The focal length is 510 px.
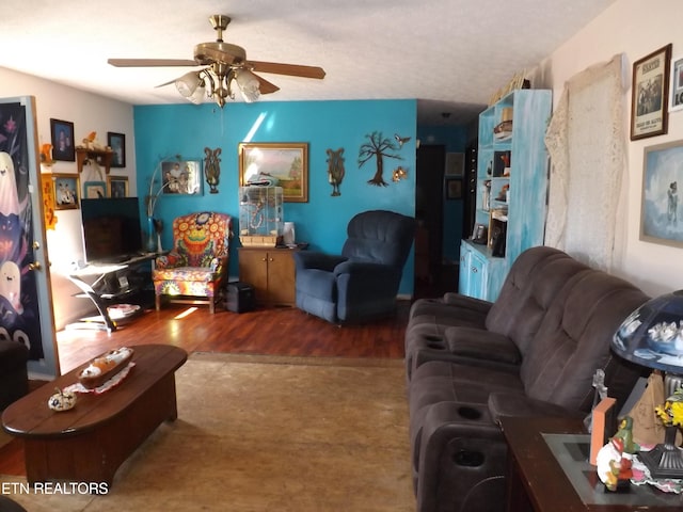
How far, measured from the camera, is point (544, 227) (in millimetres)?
3529

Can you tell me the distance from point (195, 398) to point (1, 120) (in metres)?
2.13

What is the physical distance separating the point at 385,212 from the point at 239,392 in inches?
100

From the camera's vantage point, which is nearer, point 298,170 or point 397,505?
point 397,505

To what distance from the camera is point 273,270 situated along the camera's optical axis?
17.9ft

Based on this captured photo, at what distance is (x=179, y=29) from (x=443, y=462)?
2756 millimetres

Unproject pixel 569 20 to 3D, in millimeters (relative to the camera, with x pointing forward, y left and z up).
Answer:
(2844, -1279, 1321)

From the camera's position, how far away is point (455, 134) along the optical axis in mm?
7750

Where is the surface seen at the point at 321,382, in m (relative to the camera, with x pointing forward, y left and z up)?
(3.41, 0.13, -0.85)

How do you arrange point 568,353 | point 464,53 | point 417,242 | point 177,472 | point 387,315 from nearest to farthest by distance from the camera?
point 568,353
point 177,472
point 464,53
point 387,315
point 417,242

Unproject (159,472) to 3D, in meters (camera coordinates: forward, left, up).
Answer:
(2.37, 0.85, -1.01)

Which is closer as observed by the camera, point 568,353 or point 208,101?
point 568,353

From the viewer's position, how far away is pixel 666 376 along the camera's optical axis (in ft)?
4.52

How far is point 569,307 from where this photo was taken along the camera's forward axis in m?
2.10

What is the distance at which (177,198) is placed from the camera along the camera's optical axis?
19.7ft

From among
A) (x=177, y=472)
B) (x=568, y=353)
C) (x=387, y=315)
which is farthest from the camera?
(x=387, y=315)

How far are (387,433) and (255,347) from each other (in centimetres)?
172

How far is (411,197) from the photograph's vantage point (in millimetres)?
5629

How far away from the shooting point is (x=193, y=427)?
280cm

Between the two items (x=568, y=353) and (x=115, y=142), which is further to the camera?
(x=115, y=142)

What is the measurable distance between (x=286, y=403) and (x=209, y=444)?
0.59 metres

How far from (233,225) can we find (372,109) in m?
2.08

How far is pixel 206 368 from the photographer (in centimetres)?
365
